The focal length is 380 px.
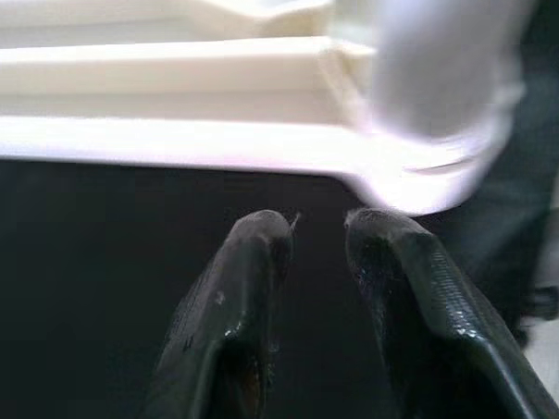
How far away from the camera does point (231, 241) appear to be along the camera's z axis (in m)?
0.078

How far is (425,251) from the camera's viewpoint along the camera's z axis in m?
0.067

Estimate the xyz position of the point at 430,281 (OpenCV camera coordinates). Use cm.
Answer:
(2.5, 1.2, 6.2)

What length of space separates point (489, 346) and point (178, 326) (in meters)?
0.049

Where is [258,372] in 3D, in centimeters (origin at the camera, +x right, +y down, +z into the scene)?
(-0.3, 2.8, 6.4)

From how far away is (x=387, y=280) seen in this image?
7.6cm

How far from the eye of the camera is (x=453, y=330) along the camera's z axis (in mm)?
58

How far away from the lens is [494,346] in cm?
5.6

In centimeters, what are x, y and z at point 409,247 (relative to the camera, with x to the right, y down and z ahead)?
(2.4, 0.7, 7.0)

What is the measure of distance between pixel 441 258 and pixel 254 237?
0.037 m

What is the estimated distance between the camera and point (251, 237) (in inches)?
3.11

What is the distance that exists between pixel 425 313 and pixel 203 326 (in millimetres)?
35

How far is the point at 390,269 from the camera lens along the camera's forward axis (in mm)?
74

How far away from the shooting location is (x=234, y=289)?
6.5 cm

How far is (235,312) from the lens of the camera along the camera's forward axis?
6.1 cm
